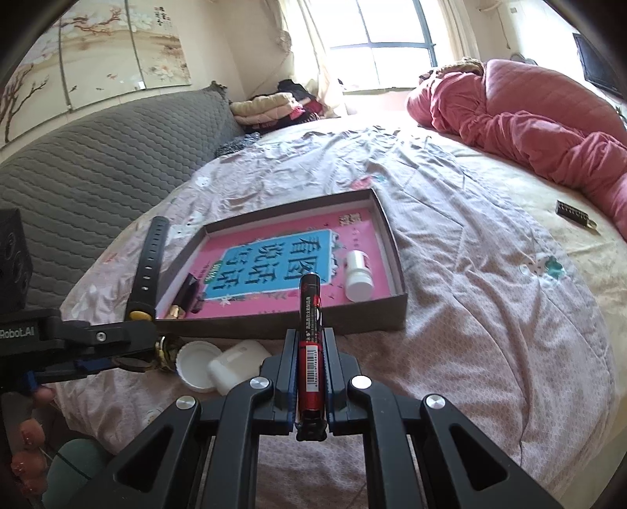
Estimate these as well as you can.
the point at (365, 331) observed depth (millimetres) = 200
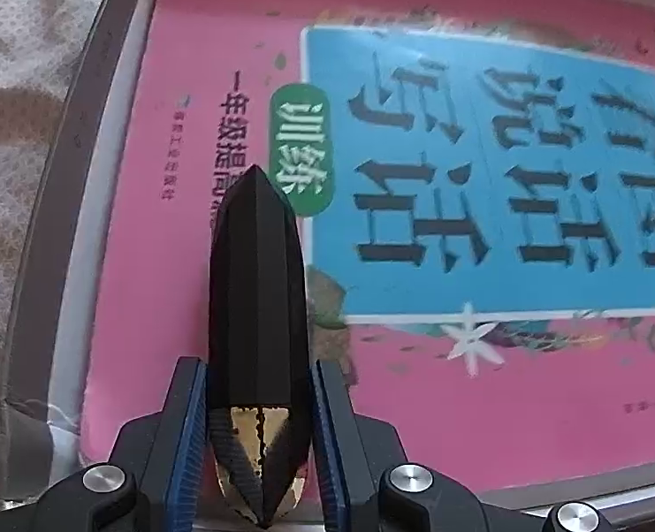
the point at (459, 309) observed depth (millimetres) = 153
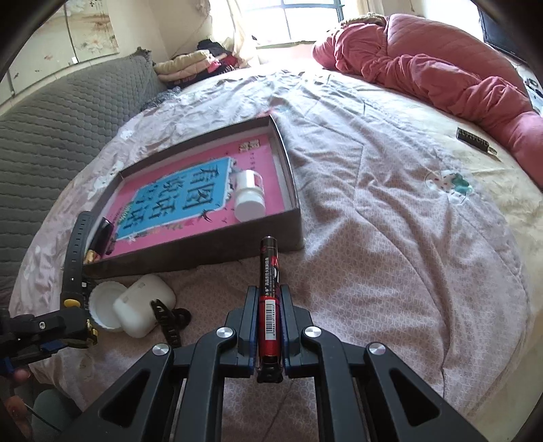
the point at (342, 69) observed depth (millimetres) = 618
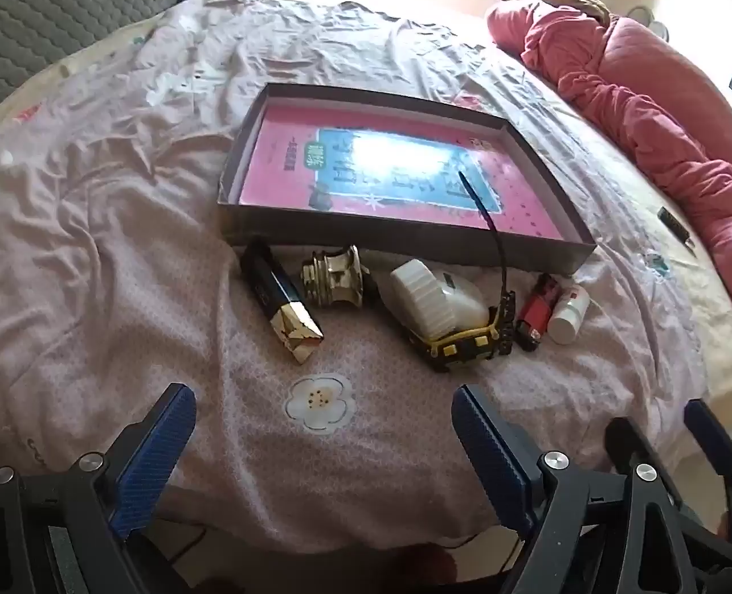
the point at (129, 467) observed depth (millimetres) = 60
